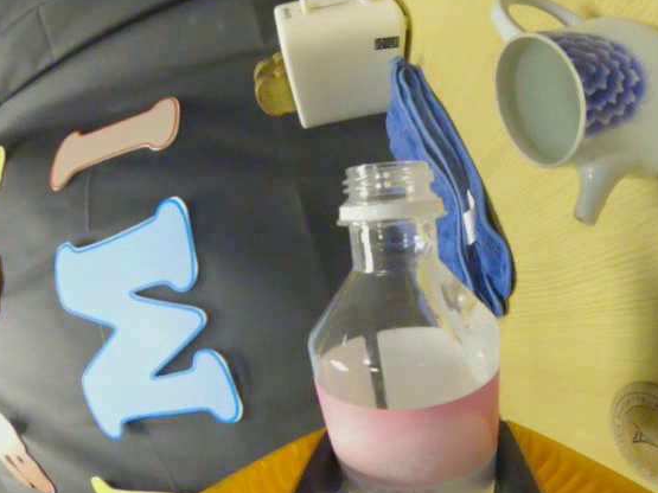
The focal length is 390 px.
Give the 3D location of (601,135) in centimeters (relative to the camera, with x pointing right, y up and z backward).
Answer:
(9.1, 4.6, -10.1)

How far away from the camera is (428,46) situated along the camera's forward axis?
1.357ft

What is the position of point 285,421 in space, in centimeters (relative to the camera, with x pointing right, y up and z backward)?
(-7.4, -28.0, -49.0)

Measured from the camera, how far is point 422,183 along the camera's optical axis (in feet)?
0.349

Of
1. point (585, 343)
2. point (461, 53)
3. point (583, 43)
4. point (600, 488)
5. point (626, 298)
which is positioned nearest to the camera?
point (600, 488)

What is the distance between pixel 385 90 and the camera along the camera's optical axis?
1.776 ft

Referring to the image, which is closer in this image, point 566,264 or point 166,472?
point 566,264

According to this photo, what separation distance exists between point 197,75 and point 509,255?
0.688m

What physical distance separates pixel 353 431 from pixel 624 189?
0.698ft

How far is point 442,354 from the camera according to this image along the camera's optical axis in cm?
9.2

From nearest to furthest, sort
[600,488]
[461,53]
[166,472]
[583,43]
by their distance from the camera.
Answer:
1. [600,488]
2. [583,43]
3. [461,53]
4. [166,472]

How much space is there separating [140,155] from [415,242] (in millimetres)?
679

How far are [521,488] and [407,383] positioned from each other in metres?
0.052

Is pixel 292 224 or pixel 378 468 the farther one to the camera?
pixel 292 224

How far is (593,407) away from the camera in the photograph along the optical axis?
244 millimetres

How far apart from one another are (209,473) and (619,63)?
67.7cm

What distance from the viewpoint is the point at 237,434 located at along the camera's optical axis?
49.0 cm

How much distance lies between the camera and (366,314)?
0.101 metres

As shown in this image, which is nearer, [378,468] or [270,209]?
[378,468]

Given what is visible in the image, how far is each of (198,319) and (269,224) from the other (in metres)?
0.193

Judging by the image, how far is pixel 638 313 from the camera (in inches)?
7.18

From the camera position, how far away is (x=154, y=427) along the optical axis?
0.500 meters

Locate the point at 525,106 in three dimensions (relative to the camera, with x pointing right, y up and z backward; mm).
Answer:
(86, 75, -145)
